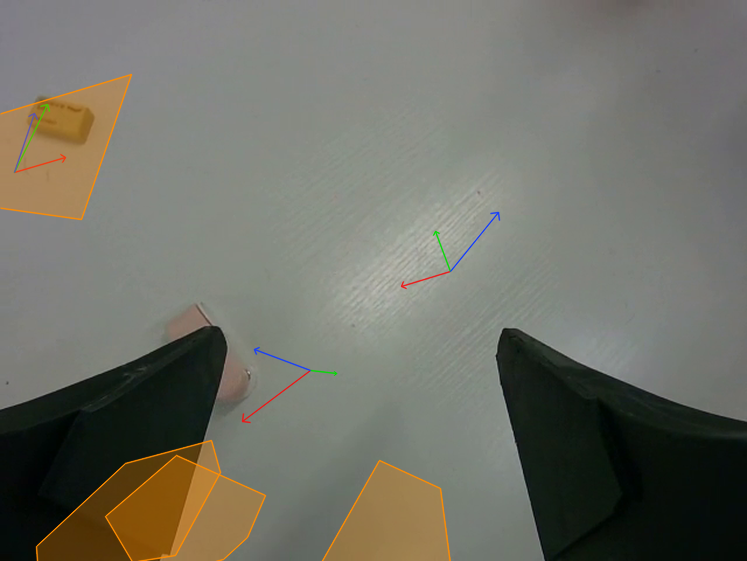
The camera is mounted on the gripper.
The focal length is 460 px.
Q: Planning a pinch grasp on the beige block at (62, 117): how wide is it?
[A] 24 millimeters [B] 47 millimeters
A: A
